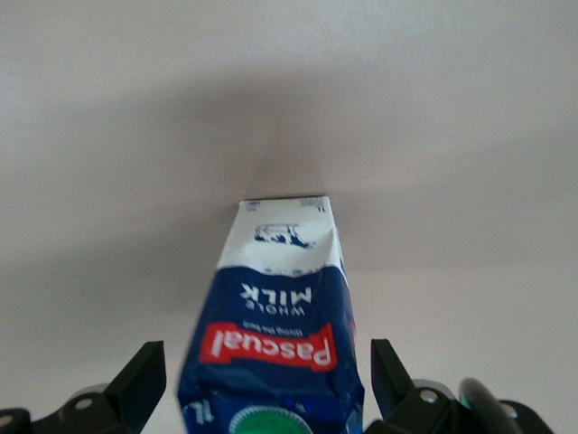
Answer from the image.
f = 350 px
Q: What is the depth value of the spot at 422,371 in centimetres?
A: 37.5
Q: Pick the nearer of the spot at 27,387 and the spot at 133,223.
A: spot at 133,223
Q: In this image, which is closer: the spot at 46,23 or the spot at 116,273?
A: spot at 46,23
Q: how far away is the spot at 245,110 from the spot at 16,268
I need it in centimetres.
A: 26.7
